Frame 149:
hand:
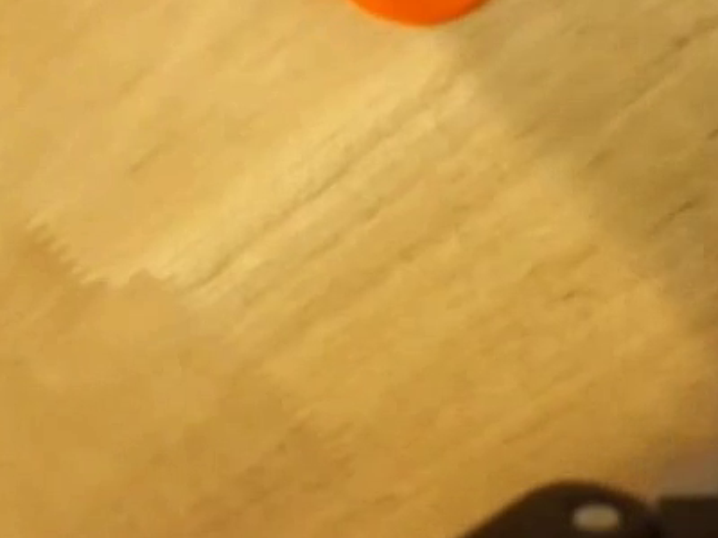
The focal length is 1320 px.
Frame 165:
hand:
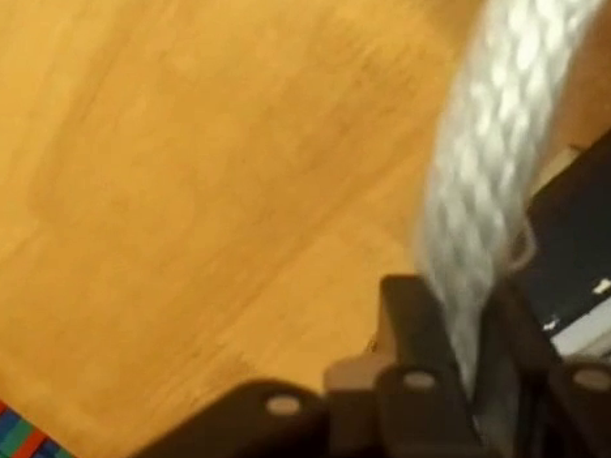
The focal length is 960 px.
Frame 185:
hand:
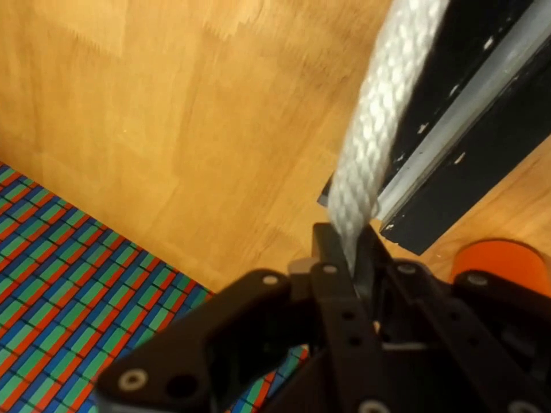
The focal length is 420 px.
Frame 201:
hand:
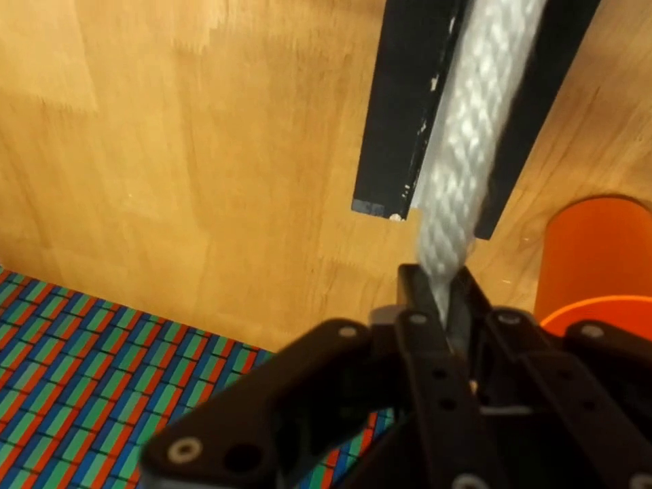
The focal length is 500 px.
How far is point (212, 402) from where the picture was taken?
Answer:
~9.6 centimeters
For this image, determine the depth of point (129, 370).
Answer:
~76.1 centimeters
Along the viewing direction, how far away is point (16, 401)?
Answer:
~71.9 centimeters
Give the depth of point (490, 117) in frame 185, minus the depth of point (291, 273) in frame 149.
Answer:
-9.8 centimeters
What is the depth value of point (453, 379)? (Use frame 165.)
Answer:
~13.0 centimeters
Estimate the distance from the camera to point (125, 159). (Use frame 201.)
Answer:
~34.8 centimeters
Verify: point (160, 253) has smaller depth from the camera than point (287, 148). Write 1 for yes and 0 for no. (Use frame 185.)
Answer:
0
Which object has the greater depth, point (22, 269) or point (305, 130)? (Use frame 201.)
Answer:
point (22, 269)
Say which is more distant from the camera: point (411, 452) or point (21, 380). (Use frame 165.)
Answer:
point (21, 380)
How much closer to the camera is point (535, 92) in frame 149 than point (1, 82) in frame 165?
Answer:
10.3 centimeters
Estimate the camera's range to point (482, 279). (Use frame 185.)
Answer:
~12.1 centimeters
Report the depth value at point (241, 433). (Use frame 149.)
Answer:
~30.9 centimeters
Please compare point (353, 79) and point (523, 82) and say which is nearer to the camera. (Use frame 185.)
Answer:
point (523, 82)
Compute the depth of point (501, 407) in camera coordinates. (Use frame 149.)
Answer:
~27.7 centimeters
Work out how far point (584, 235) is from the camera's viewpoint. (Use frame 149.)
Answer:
~24.9 centimeters
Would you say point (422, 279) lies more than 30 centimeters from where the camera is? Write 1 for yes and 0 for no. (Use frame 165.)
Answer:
0
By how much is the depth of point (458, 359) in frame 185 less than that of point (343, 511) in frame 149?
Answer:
22.7 centimeters
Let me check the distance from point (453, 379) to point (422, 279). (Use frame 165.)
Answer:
~3.5 centimeters
